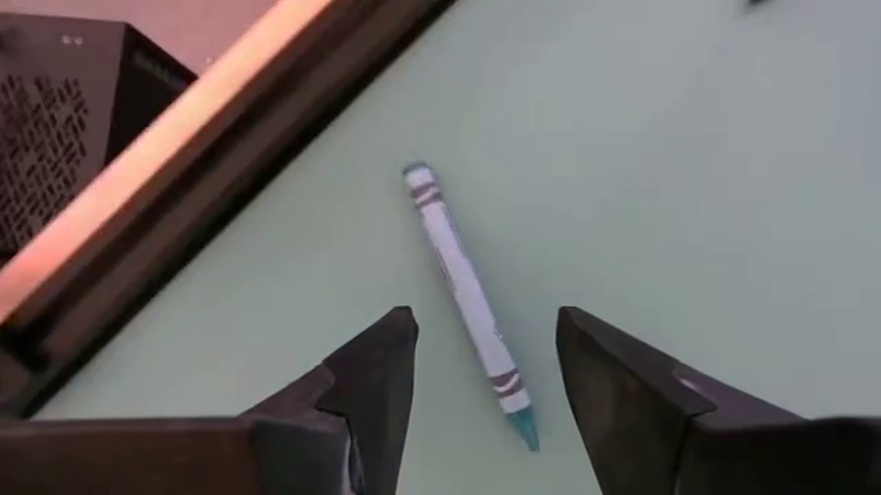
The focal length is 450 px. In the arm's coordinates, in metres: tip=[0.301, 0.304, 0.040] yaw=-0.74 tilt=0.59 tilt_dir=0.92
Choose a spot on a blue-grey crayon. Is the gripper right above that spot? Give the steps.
Blue-grey crayon: pixel (467, 301)
Spot straight below the gripper: (484, 334)
Offset right in the image: about -0.005 m
Offset up in the image: about 0.010 m
Image right, in the arm's axes = (cos(yaw), sin(yaw)) = (cos(-0.74), sin(-0.74)) = (0.738, -0.674)
Image up, in the arm's axes = (-sin(yaw), cos(yaw)) = (0.674, 0.738)
Move = offset right * image right + offset up * image up = -0.005 * (0.738, -0.674) + 0.010 * (0.674, 0.738) = (0.003, 0.011) m
Target = tip + move = (0.301, 0.304) + (0.003, 0.011) = (0.304, 0.315) m
Distance to move = sqrt(0.003^2 + 0.011^2) = 0.011 m
Lined up (within 0.02 m)? 0.011 < 0.02, so yes
